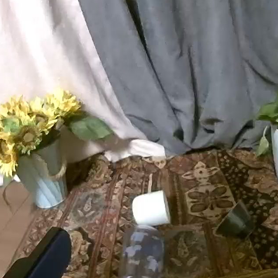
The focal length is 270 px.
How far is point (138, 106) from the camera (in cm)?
70.5
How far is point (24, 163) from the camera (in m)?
0.532
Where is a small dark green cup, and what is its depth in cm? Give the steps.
Pixel: (236, 224)
Edge pixels: (227, 236), (249, 212)
Apparent span = √((249 − 227)² + (236 − 212)²) = 33 px
Physical span ≈ 5.8 cm
Distance = focal length × physical span ÷ apparent span = 270 × 5.8 ÷ 33 = 47.5 cm
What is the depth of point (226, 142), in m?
0.665
